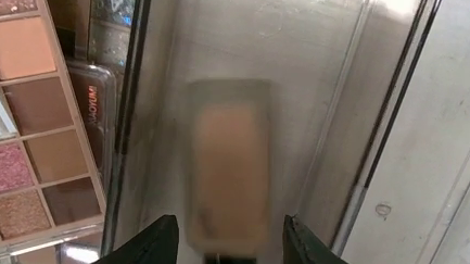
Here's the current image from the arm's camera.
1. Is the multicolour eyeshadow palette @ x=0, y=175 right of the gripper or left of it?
That's left.
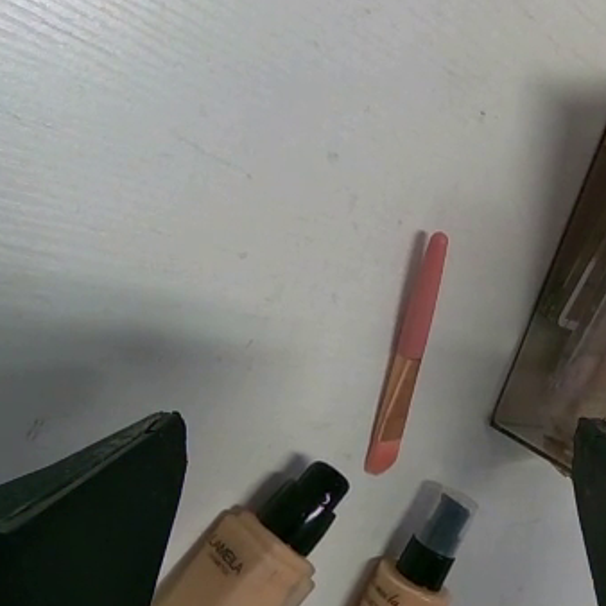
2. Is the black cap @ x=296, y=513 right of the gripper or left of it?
That's left.
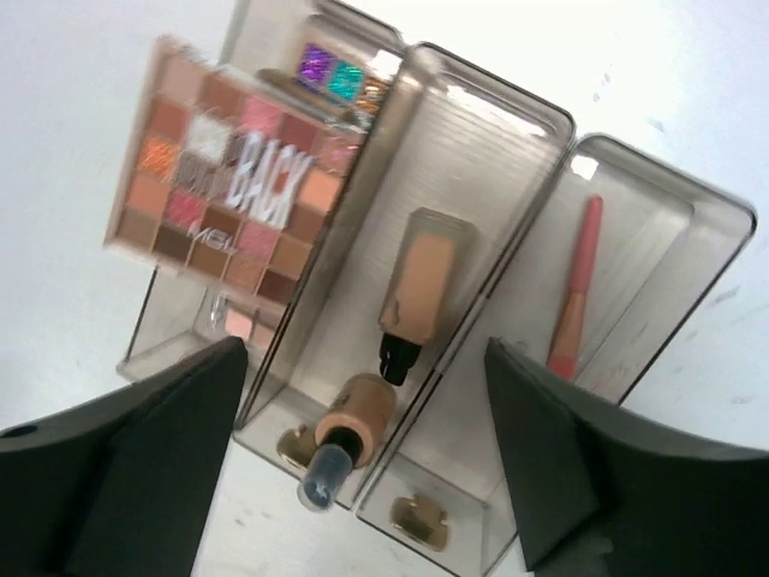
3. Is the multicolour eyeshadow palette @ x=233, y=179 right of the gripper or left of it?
That's left.
